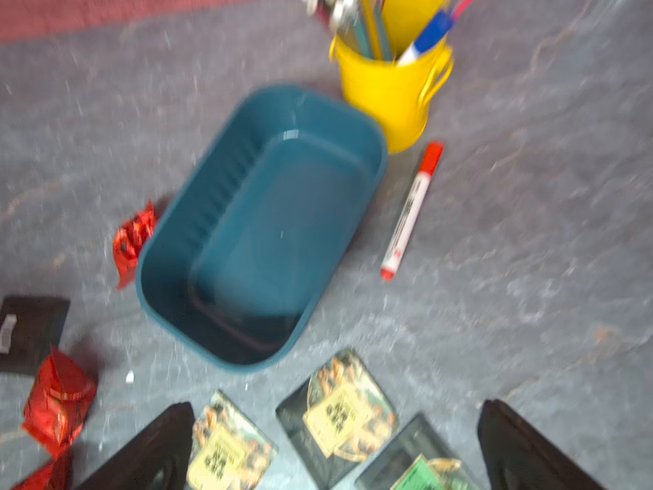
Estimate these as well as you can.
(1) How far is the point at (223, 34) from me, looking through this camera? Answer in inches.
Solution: 17.0 inches.
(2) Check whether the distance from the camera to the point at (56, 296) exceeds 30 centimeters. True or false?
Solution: True.
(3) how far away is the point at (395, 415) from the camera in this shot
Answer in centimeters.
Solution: 27.4 centimeters.
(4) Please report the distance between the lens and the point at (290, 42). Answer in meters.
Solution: 0.409 meters.
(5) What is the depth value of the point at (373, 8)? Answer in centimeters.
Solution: 19.5 centimeters.
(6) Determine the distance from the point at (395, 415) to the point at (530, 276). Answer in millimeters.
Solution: 176 millimeters.
